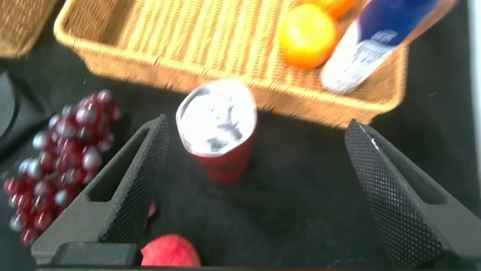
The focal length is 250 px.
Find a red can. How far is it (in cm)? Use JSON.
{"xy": [216, 117], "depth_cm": 16.7}
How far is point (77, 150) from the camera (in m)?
0.258
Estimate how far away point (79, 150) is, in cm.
25.9
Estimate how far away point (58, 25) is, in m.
0.281
